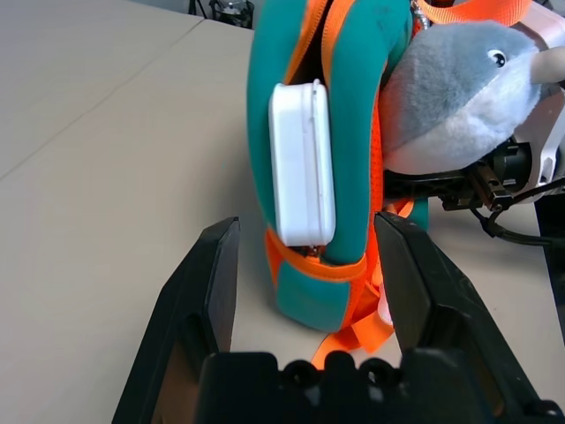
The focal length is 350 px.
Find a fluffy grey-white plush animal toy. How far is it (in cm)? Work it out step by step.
Position in the image: (463, 86)
Endpoints: (467, 23), (477, 159)
Apparent size = sqrt((477 - 467)**2 + (159 - 23)**2) = 136 px
Real size ~ 6.2 cm
Depth = focal length * real size / apparent size = 350 * 6.2 / 136 = 16.0 cm
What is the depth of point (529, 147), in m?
0.236
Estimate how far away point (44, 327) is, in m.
0.277
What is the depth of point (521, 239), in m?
0.297
